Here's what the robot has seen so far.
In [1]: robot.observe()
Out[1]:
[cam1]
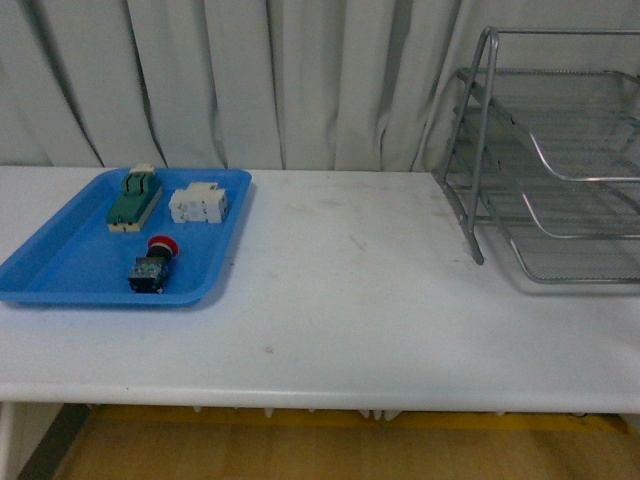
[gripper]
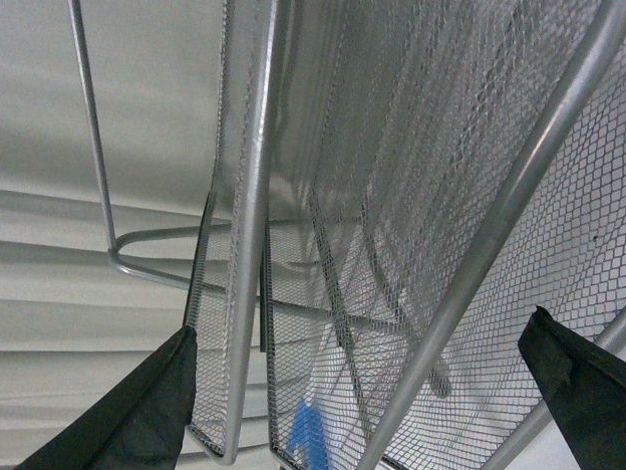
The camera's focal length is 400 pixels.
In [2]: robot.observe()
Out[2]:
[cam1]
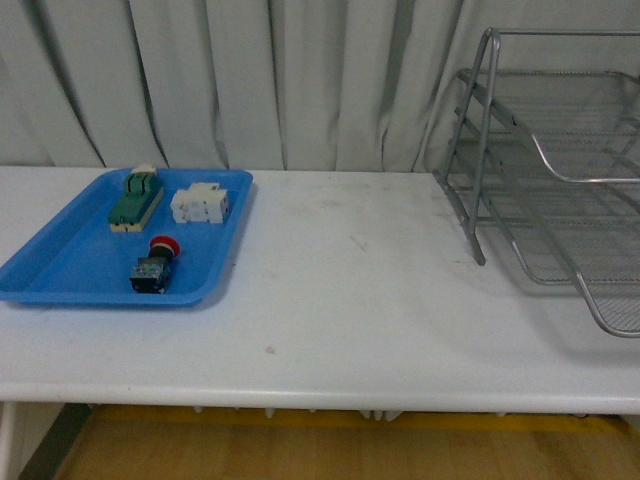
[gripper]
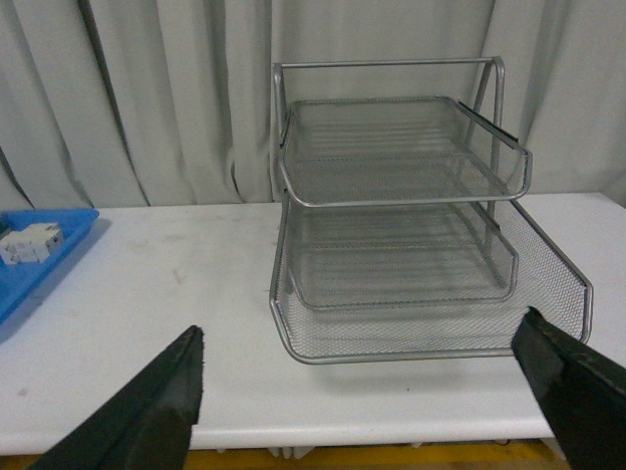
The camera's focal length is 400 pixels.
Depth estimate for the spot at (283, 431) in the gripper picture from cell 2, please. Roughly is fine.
~0.37m
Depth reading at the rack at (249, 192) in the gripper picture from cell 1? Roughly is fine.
~0.11m
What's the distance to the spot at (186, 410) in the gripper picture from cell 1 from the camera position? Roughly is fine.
~0.09m
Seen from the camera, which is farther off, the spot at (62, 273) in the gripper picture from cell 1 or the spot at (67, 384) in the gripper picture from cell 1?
The spot at (67, 384) in the gripper picture from cell 1
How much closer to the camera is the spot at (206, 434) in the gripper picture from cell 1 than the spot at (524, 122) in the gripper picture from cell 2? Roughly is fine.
0.47m
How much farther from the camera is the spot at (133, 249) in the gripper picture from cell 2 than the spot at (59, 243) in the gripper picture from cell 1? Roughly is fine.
0.19m
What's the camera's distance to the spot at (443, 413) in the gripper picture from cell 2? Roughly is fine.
~0.38m
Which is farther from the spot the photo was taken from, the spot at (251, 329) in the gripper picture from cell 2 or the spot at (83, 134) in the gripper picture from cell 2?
The spot at (83, 134) in the gripper picture from cell 2
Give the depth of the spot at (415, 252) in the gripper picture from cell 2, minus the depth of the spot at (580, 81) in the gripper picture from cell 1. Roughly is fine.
0.54m
